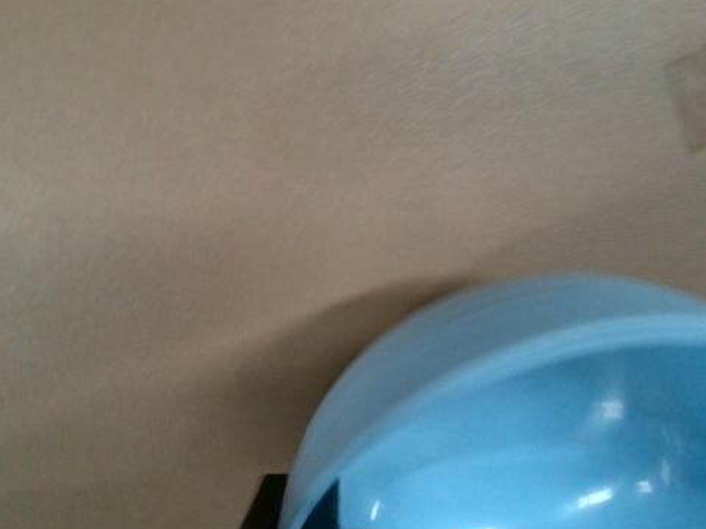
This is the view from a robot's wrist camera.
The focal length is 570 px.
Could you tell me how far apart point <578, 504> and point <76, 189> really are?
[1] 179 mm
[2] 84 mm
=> [1]
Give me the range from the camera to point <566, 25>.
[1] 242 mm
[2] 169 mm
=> [2]
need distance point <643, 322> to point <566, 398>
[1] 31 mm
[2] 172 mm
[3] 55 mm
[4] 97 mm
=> [3]
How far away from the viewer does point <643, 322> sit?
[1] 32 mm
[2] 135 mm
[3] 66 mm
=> [2]
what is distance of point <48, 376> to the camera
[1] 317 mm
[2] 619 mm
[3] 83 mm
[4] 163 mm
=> [4]
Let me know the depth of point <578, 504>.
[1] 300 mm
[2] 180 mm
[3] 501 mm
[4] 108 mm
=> [2]
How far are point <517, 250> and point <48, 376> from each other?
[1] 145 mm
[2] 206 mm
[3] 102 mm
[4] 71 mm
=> [1]
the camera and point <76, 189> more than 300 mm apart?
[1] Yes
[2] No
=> [2]
